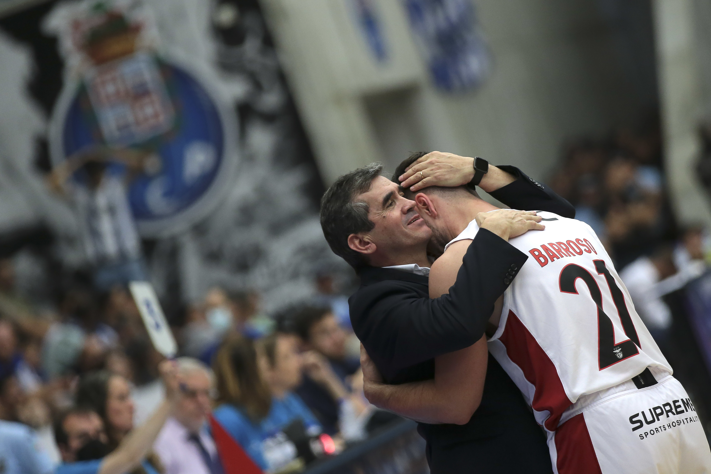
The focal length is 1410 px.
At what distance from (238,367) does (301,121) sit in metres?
13.8

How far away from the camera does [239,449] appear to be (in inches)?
328

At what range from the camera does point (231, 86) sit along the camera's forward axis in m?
22.2

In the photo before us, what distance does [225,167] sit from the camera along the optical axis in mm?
22250

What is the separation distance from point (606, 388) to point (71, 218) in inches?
686

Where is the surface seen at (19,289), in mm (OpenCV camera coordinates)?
(-4806, 756, 20187)

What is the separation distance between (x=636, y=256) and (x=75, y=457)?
10.7 metres

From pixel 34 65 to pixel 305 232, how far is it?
4946mm

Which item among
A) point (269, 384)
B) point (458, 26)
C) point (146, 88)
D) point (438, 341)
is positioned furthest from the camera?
point (458, 26)

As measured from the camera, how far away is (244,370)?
30.9ft

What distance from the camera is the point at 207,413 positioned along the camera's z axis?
8.34 metres

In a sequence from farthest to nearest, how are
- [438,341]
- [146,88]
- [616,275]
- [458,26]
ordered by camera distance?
[458,26]
[146,88]
[616,275]
[438,341]

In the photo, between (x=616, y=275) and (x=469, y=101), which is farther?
(x=469, y=101)

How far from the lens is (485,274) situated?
443 centimetres

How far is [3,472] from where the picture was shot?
7750mm

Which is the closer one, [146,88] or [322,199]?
[322,199]

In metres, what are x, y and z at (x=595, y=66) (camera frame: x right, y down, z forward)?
(6.51, -4.64, 38.37)

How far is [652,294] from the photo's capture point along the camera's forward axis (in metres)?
12.9

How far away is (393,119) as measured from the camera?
27.4 meters

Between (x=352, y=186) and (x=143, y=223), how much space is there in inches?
662

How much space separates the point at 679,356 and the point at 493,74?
20.5m

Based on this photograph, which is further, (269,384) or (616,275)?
(269,384)

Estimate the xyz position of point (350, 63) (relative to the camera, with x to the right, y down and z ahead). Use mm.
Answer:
(-86, -2955, 24094)
